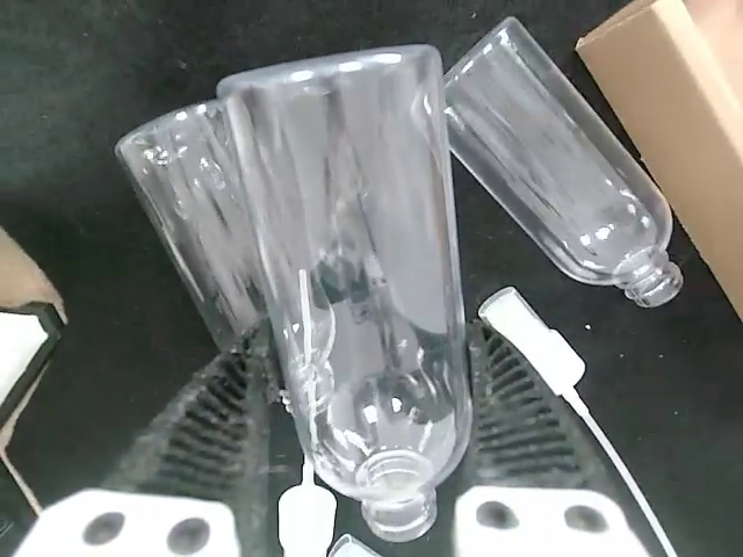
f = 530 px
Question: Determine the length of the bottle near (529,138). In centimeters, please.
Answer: Roughly 11.5 cm

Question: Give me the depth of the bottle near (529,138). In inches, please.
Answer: Roughly 6.9 in

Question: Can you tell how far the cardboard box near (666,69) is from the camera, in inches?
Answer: Roughly 6.3 in

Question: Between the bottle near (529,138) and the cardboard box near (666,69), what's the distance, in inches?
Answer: Roughly 1.7 in

